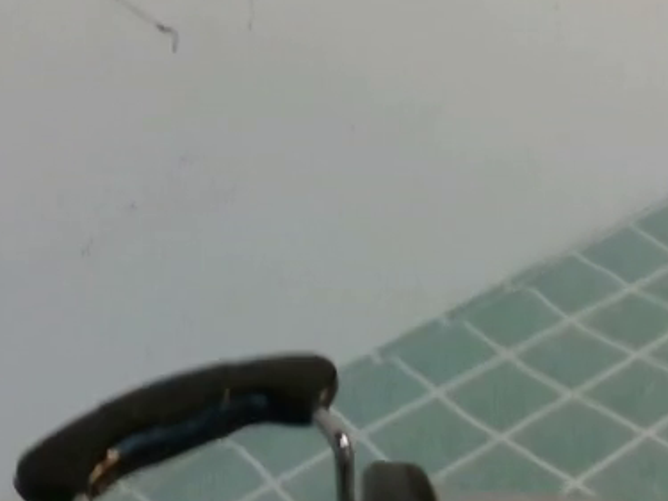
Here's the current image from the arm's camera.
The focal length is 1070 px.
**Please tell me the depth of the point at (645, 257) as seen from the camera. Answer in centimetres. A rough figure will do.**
71 centimetres

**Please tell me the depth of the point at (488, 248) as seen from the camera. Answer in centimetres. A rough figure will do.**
59 centimetres

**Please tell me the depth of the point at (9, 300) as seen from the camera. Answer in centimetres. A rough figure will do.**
42 centimetres

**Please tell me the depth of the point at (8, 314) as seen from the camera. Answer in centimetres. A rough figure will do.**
42 centimetres

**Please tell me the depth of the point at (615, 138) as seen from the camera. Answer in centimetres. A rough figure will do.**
61 centimetres

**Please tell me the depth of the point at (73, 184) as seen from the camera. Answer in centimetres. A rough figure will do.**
41 centimetres

